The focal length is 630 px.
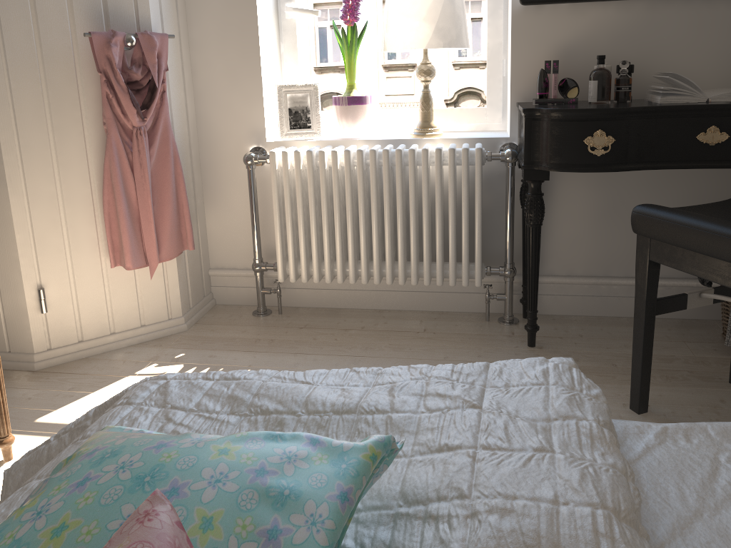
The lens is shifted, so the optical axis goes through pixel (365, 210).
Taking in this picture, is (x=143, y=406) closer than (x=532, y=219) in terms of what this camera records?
Yes

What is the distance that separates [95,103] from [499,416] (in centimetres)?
186

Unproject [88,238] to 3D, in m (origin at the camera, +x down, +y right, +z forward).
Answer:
(0.10, -0.96, 2.19)

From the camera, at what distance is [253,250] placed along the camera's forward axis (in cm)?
263

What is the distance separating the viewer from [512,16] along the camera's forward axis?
7.40ft

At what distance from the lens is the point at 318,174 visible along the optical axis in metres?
2.43

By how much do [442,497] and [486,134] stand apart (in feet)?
6.49

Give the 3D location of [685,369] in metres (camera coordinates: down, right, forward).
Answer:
(0.50, 1.01, 1.98)

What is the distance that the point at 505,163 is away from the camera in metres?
2.37

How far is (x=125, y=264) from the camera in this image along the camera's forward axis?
2178mm

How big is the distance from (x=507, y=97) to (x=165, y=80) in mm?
1330

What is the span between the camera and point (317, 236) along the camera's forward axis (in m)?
2.40

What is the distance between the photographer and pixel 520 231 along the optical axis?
7.94ft

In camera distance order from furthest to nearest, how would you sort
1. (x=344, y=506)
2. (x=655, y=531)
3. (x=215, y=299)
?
1. (x=215, y=299)
2. (x=655, y=531)
3. (x=344, y=506)

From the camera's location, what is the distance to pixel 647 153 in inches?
75.2

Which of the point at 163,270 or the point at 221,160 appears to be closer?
the point at 163,270

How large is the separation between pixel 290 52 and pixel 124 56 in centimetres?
75

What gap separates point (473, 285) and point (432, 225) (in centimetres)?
29

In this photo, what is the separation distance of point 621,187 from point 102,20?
192 cm

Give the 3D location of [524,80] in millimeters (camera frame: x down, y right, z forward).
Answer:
(-473, 579, 2297)

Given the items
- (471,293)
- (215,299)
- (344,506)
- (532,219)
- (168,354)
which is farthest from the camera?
(215,299)

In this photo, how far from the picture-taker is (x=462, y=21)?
2.31 meters

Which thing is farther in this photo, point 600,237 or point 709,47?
point 600,237
